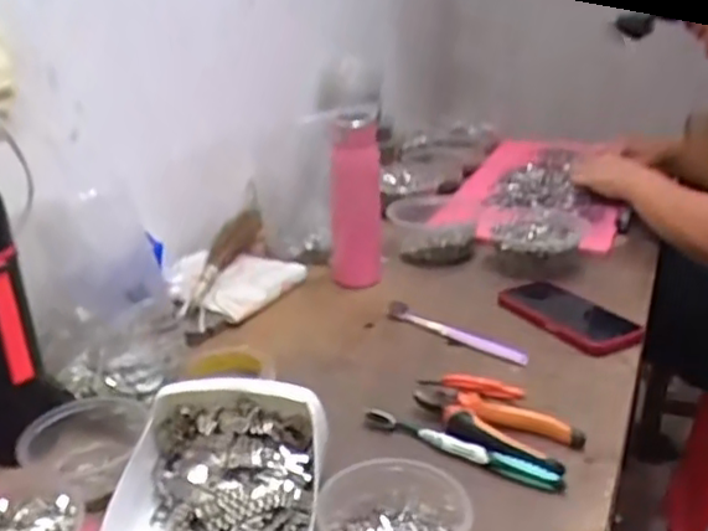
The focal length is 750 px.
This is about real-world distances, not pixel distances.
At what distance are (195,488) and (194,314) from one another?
326 millimetres

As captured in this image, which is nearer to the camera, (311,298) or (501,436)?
(501,436)

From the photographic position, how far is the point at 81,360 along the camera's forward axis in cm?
70.8

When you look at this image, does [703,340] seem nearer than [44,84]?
No

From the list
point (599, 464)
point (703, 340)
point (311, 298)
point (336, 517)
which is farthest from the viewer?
point (703, 340)

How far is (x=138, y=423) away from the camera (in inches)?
25.94

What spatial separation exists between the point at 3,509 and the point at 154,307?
0.815 feet

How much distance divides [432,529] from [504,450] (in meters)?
0.117

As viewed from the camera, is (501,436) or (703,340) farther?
(703,340)

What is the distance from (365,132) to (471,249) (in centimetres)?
25.4

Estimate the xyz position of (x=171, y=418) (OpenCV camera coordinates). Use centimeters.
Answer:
(-15.6, 13.1, 63.3)

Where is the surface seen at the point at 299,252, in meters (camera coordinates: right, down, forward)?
(-0.080, -0.019, 1.086)

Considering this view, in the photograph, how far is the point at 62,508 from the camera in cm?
51.0

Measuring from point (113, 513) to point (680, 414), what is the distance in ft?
4.678

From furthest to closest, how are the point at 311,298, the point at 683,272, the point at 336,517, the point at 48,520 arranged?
1. the point at 683,272
2. the point at 311,298
3. the point at 336,517
4. the point at 48,520

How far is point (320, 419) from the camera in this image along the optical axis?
0.594 metres

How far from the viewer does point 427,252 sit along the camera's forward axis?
3.462ft

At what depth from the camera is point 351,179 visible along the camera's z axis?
970 millimetres

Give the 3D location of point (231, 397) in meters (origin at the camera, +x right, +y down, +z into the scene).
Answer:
(-0.103, 0.111, 0.624)

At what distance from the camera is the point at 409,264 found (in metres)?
1.079

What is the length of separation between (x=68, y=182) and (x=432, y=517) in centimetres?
59.7

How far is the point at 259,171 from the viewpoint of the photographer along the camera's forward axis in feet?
3.371

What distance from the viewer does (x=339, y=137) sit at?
927 millimetres
